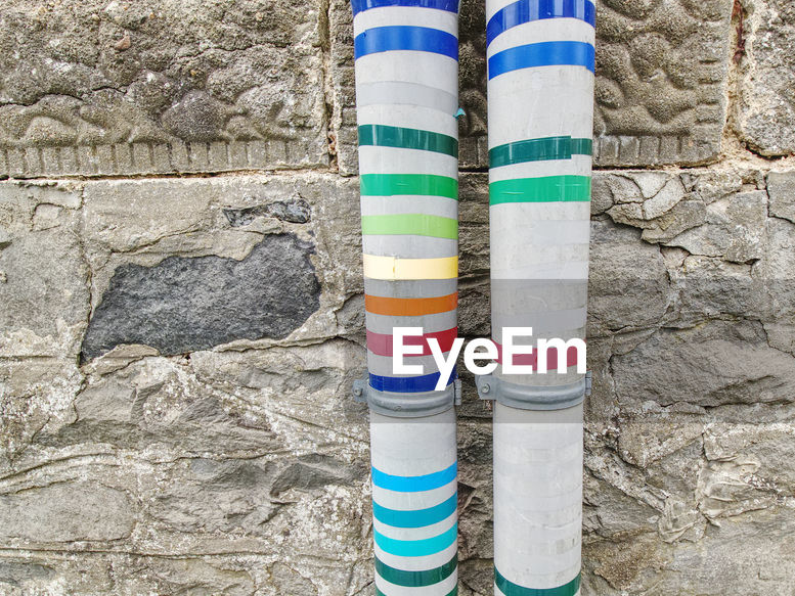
Quick question, how long is the dark stone in wall? Give it in cm. Return JSON.
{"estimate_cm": 28.5}
